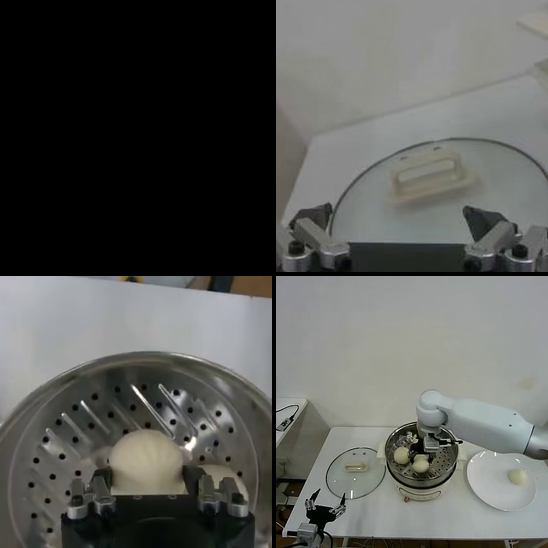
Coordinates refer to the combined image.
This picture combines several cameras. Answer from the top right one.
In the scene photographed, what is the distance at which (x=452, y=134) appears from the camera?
571mm

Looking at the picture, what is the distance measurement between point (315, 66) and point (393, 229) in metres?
0.381

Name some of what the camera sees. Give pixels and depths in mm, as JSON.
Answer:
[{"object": "cover", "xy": [432, 176], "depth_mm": 417}]

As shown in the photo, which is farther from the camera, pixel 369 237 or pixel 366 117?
pixel 366 117

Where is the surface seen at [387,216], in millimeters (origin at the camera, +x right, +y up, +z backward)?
(-32, -104, -438)

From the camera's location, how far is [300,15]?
1.976ft

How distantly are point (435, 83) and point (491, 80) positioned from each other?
11.3cm

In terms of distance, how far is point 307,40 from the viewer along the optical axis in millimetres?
625

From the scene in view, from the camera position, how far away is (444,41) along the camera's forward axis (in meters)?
0.643

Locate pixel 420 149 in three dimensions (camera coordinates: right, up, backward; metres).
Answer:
(0.013, -0.022, -0.551)

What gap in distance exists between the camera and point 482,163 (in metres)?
0.481

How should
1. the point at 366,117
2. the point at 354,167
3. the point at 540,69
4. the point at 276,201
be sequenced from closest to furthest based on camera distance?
the point at 540,69 → the point at 354,167 → the point at 366,117 → the point at 276,201

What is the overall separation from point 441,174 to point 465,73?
0.319 m

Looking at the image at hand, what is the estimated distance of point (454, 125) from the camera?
0.592 m

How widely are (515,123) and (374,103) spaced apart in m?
0.287

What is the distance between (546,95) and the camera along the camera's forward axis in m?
0.591

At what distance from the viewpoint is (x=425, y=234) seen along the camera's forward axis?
1.307 feet

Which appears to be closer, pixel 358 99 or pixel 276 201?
pixel 358 99
